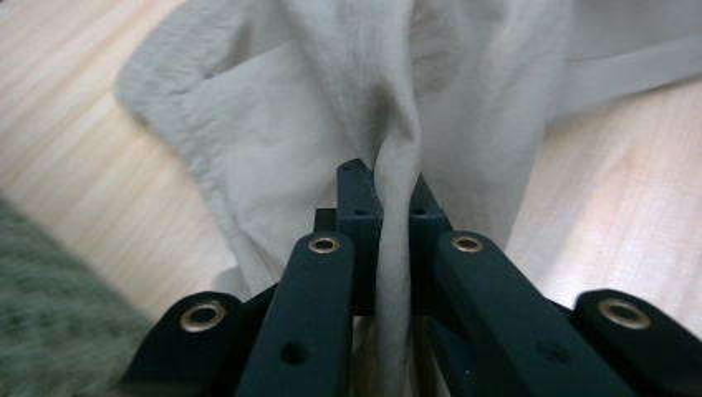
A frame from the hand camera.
Query: From the camera, how far is point (196,176)? Answer in a sentence.
Result: The depth is 193mm.
Query: From the camera, how far is point (625,230)? Answer in a sentence.
Result: The depth is 153mm.
Query: From the camera, how far is point (684,133)? Answer in a sentence.
Result: The depth is 167mm.
Query: From the camera, how far is point (90,187)? Answer in a sentence.
Result: The depth is 208mm.
Query: From the camera, how far is point (40,75)? Answer in a sentence.
Result: The depth is 263mm.
Query: From the camera, how far is point (35,119)? Answer in a sentence.
Result: The depth is 242mm.
Query: please estimate depth for point (639,285)
Answer in a sentence.
Result: Point (639,285) sits about 144mm away.
